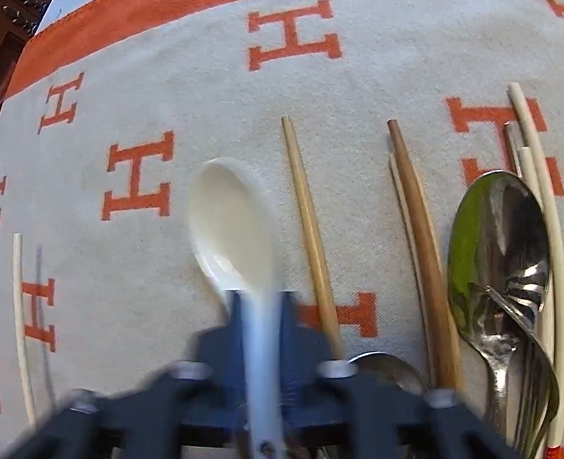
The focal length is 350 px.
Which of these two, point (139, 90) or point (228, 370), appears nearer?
point (228, 370)

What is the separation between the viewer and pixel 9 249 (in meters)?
0.182

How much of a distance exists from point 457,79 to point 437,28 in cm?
3.0

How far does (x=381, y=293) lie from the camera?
116 millimetres

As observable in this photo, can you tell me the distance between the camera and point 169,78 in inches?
6.46

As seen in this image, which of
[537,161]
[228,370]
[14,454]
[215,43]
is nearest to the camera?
[14,454]

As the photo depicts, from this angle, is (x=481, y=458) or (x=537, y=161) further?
(x=537, y=161)

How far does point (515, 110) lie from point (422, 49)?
0.048 metres

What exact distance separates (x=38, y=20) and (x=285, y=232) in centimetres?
52.9

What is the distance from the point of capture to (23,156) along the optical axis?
19.6 cm

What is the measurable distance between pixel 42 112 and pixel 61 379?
185 mm

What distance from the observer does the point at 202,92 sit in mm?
155

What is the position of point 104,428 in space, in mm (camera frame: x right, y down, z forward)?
(-38, 44, 60)

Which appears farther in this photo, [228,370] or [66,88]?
[66,88]

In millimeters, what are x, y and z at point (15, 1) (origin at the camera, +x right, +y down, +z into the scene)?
(-377, -327, 304)

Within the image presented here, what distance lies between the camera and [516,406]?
0.091m

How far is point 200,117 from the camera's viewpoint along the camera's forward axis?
0.152m

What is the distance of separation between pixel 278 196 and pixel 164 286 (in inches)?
2.41

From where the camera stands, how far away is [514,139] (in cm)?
11.0

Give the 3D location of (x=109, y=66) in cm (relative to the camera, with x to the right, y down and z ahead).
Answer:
(-10.9, -10.4, 18.4)

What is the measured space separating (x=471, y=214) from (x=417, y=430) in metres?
0.074

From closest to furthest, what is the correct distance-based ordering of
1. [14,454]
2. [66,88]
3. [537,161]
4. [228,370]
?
[14,454] < [228,370] < [537,161] < [66,88]

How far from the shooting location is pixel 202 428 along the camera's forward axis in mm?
66
